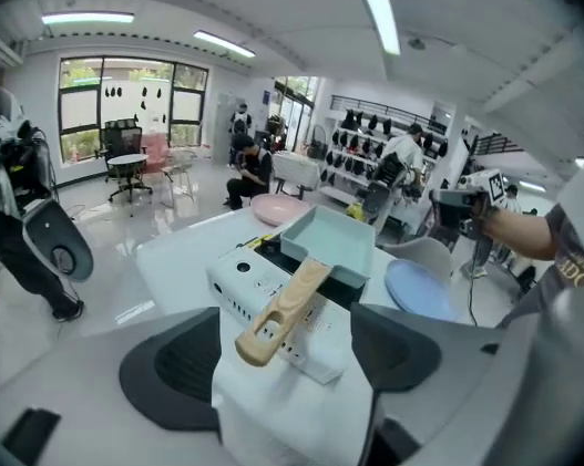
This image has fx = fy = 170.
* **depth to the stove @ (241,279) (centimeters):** 27.4
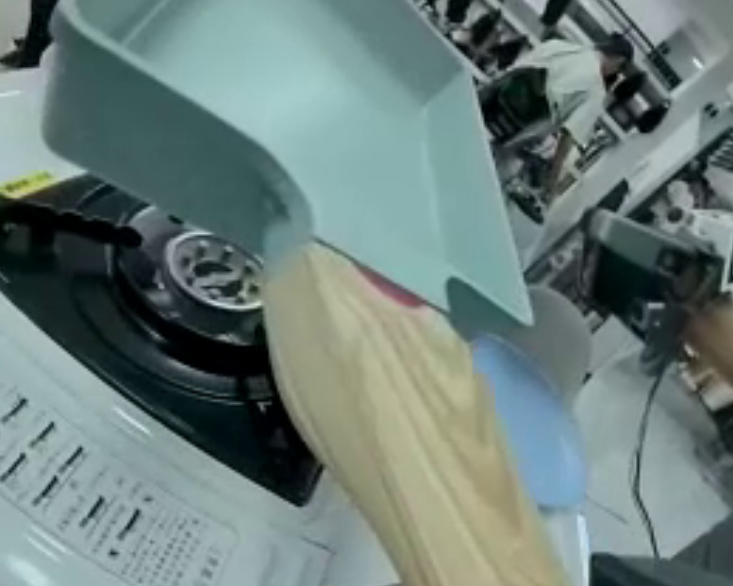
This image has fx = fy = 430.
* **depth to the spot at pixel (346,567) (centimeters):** 26.1
